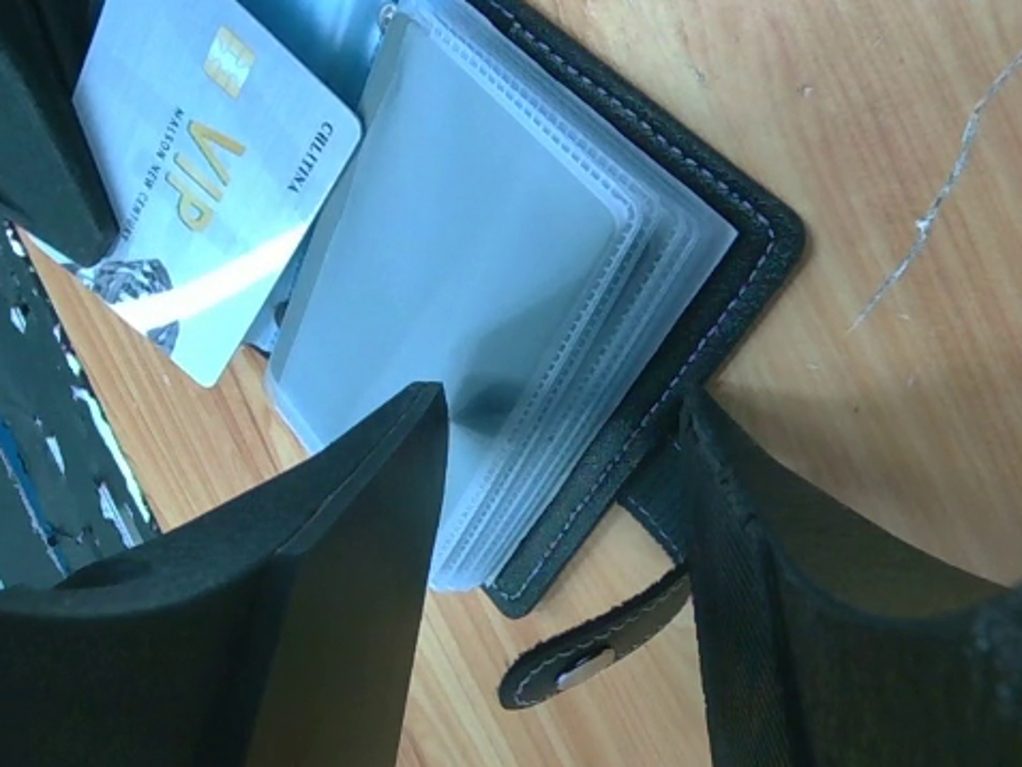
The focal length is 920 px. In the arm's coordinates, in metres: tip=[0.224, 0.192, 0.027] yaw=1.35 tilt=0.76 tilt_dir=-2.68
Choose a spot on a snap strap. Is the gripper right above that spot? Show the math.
Snap strap: at (592, 658)
Spot straight below the gripper: (555, 404)
Gap right in the picture ≈ 0.004 m
Gap up in the picture ≈ -0.050 m
Picture right, in the arm's axes = (cos(yaw), sin(yaw)) = (cos(1.35), sin(1.35)) = (0.219, 0.976)
Picture up, in the arm's axes = (-sin(yaw), cos(yaw)) = (-0.976, 0.219)
Move = gap right × picture right + gap up × picture up = 0.004 × (0.219, 0.976) + (-0.050) × (-0.976, 0.219) = (0.050, -0.007) m
Goal = tip + move = (0.224, 0.192) + (0.050, -0.007) = (0.274, 0.185) m
Length of the move = √(0.050² + (-0.007)²) = 0.050 m
Lined up (within 0.02 m)? 0.050 ≥ 0.02, so no
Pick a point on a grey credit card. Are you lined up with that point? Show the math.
Grey credit card: at (206, 172)
Spot straight below the gripper: (555, 404)
Gap right in the picture ≈ -0.078 m
Gap up in the picture ≈ 0.031 m
Picture right, in the arm's axes = (cos(yaw), sin(yaw)) = (cos(1.35), sin(1.35)) = (0.219, 0.976)
Picture up, in the arm's axes = (-sin(yaw), cos(yaw)) = (-0.976, 0.219)
Move = gap right × picture right + gap up × picture up = -0.078 × (0.219, 0.976) + 0.031 × (-0.976, 0.219) = (-0.047, -0.069) m
Goal = tip + move = (0.224, 0.192) + (-0.047, -0.069) = (0.177, 0.123) m
Length of the move = √((-0.047)² + (-0.069)²) = 0.083 m
Lined up (within 0.02 m)? 0.083 ≥ 0.02, so no
